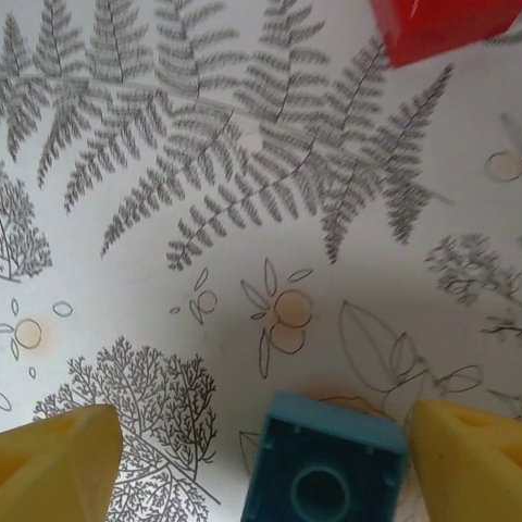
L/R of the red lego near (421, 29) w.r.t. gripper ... right
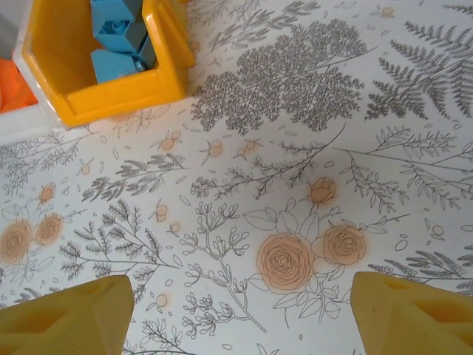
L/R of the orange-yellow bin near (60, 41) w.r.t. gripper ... left
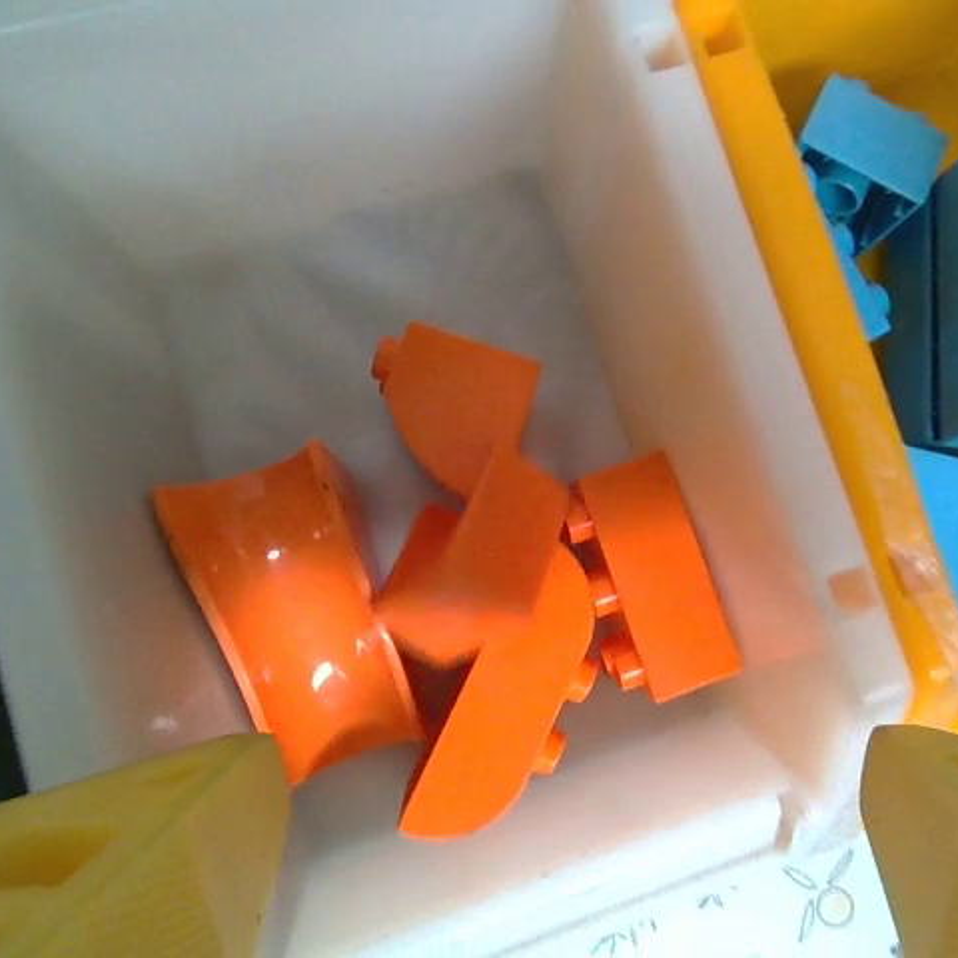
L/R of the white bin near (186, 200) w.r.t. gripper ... left
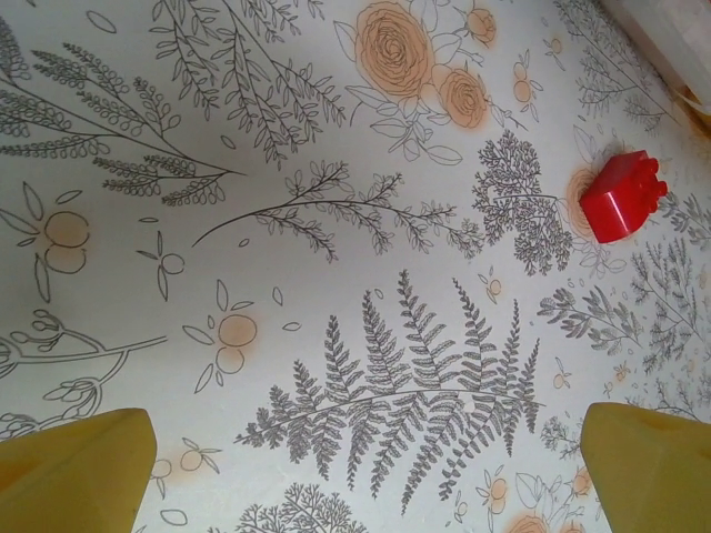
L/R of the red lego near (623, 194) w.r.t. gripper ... right
